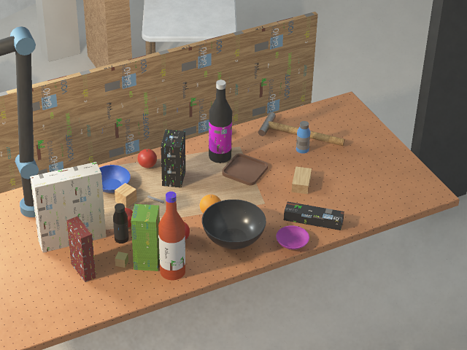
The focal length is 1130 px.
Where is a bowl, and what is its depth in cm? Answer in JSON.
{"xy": [292, 237], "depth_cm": 349.4}
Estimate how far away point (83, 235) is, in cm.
322.9
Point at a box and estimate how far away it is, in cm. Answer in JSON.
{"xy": [81, 249], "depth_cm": 325.2}
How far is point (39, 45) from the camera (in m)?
5.948
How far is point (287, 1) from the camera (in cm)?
633.5
